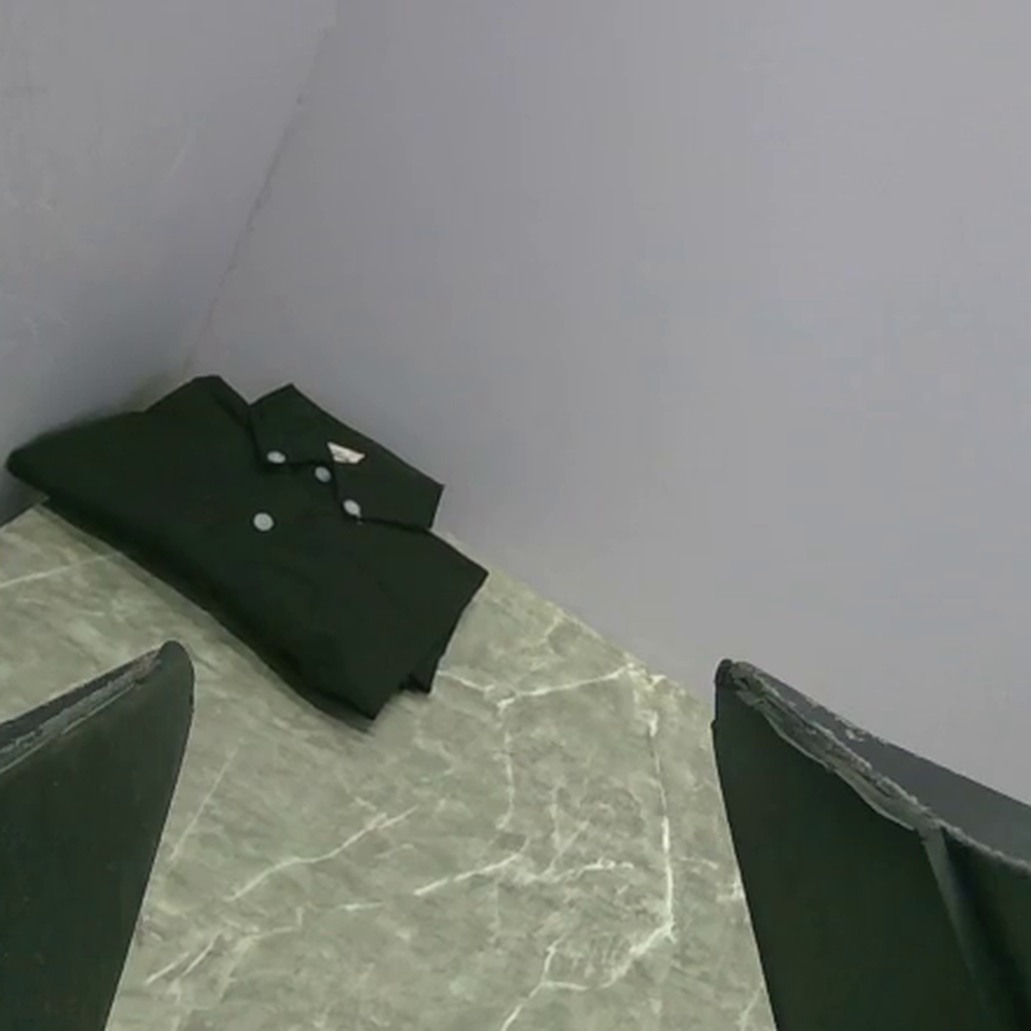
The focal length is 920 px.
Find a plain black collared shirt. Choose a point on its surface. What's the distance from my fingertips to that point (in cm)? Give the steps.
Where the fingertips would meet: pixel (448, 676), depth ≈ 14.9 cm
Plain black collared shirt: pixel (267, 508), depth ≈ 60.1 cm
Ahead = object depth − fingertip depth = 60.1 − 14.9 = 45.2 cm
Right of the fingertips ≈ -13.7 cm
Down from the fingertips ≈ -5.6 cm
Distance = √(ahead² + right² + down²) = √(45.2² + (-13.7)² + (-5.6)²) = 47.6 cm
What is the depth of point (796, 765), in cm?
11.0
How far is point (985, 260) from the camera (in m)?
0.60
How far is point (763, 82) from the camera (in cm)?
57.7
